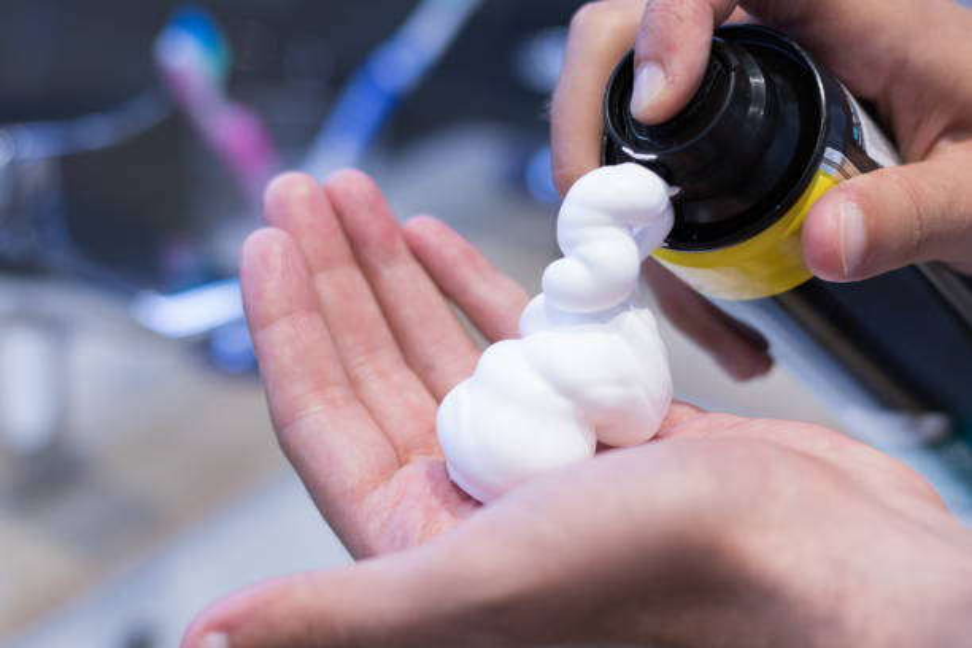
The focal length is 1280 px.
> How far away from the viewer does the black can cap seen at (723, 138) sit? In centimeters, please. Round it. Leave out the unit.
28
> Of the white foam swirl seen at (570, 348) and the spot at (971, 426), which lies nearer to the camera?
white foam swirl seen at (570, 348)
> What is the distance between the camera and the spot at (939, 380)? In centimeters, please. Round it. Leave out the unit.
36
